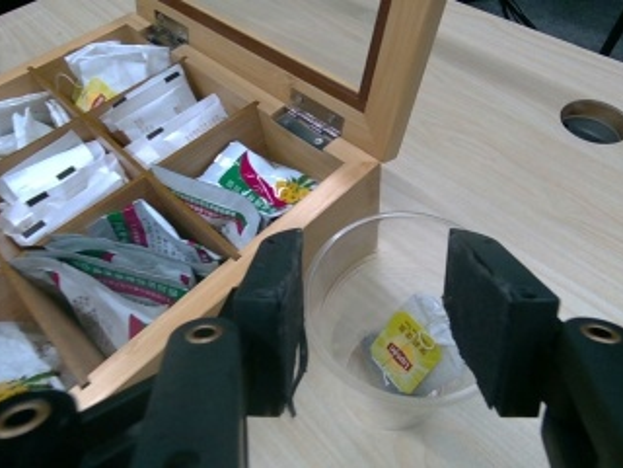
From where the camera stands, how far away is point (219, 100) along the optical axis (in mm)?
257

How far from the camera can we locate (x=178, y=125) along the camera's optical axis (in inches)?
9.71

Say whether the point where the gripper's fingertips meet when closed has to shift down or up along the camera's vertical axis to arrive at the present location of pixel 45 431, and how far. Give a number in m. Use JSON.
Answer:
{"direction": "down", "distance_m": 0.019}

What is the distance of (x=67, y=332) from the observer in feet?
0.598

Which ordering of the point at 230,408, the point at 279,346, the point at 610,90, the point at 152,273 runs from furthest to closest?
the point at 610,90
the point at 152,273
the point at 279,346
the point at 230,408

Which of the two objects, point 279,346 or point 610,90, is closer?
point 279,346

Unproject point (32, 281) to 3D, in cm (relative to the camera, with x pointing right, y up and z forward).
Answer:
(-12.3, -2.1, 19.4)

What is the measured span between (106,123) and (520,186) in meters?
0.262

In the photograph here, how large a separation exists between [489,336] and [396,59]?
136mm

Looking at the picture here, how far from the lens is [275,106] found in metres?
0.230

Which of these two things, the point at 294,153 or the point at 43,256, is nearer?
the point at 43,256

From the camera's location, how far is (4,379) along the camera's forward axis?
169 millimetres

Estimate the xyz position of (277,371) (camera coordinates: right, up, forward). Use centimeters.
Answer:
(-0.6, -2.5, 7.6)

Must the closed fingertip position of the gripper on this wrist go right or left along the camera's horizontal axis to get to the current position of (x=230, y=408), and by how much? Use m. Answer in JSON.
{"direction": "left", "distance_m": 0.026}

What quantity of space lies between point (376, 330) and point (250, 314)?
166mm

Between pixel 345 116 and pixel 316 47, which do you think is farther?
pixel 316 47

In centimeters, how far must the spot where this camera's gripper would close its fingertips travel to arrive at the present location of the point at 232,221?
10.6

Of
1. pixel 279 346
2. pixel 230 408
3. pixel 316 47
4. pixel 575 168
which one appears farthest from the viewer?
pixel 316 47

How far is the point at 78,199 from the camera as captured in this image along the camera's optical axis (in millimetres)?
204

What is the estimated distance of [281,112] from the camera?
0.755ft

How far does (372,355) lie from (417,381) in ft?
0.082

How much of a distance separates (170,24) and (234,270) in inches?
7.71

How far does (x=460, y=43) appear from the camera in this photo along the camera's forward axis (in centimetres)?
37.6

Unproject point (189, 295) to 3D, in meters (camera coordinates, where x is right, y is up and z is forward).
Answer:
(-0.047, -0.024, 0.168)

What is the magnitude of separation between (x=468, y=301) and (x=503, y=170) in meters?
0.229

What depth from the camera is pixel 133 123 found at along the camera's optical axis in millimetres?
256

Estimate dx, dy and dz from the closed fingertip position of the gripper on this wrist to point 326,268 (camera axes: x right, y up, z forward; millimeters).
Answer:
(-10, -6, 47)
